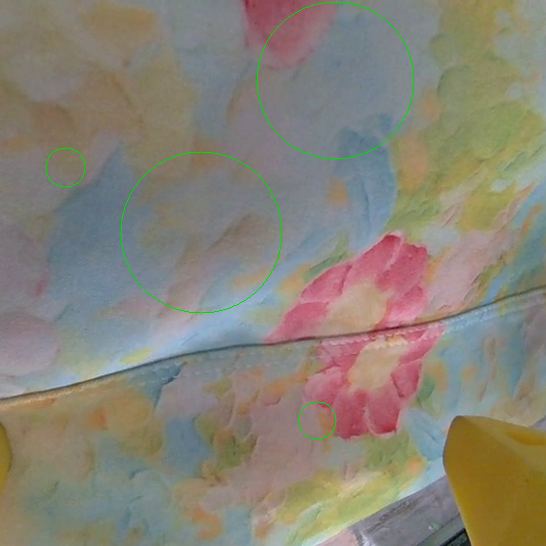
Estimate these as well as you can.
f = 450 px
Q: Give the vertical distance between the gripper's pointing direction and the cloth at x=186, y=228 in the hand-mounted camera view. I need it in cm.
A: Up 4.3 centimeters
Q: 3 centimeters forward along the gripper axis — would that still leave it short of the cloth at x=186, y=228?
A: No
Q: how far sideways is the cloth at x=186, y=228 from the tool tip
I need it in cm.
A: Left 0.7 centimeters
